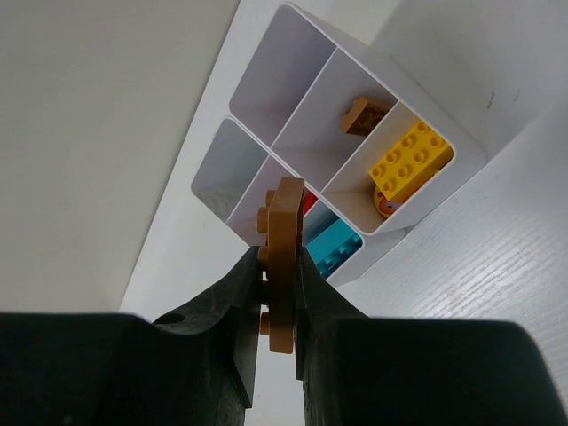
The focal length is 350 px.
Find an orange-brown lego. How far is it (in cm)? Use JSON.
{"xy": [367, 111], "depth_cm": 28.3}
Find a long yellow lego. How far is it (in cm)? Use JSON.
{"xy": [417, 157], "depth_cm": 25.6}
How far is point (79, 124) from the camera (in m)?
0.49
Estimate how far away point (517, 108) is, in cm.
25.6
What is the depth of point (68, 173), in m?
0.55
